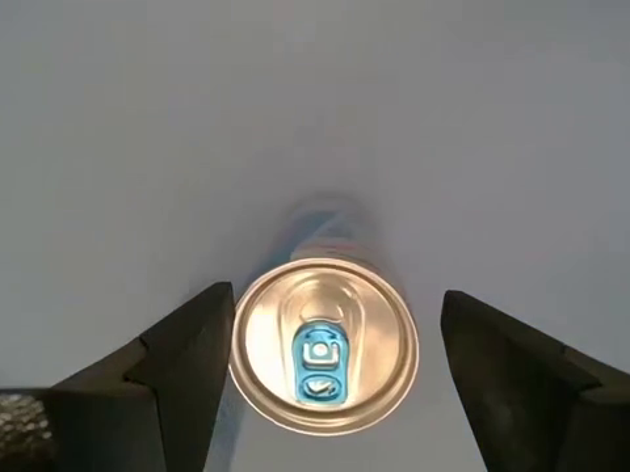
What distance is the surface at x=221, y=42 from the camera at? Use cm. 24.0
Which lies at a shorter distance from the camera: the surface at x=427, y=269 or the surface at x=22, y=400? surface at x=22, y=400
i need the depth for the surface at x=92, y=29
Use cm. 23.7
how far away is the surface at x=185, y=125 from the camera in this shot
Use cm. 24.8
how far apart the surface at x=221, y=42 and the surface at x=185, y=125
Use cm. 5.1
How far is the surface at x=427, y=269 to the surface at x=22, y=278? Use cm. 25.7
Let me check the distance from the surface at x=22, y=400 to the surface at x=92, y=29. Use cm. 26.2
